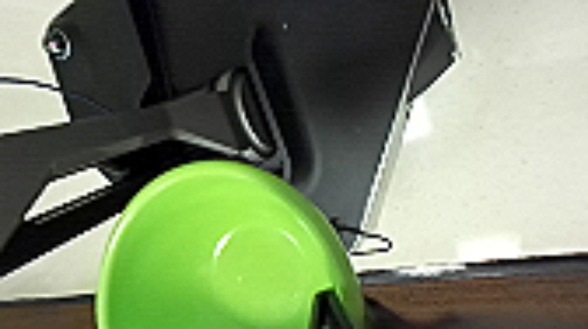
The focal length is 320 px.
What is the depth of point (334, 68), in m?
0.400
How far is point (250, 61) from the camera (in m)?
0.392
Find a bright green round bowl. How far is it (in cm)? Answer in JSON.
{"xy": [225, 250], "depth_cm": 18.3}
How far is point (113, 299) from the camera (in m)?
0.156
